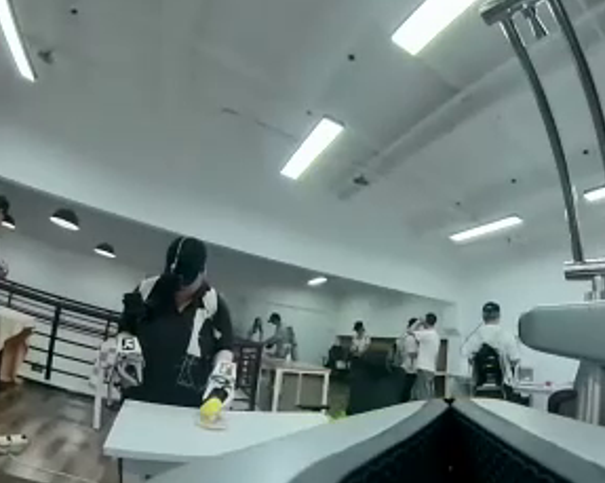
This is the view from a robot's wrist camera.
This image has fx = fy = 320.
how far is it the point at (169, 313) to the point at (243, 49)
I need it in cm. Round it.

263

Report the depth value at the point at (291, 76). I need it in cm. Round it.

320

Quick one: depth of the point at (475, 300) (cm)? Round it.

457

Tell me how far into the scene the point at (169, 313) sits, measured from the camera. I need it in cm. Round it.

146

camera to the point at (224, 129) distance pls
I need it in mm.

4262

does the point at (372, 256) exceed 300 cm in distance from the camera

yes

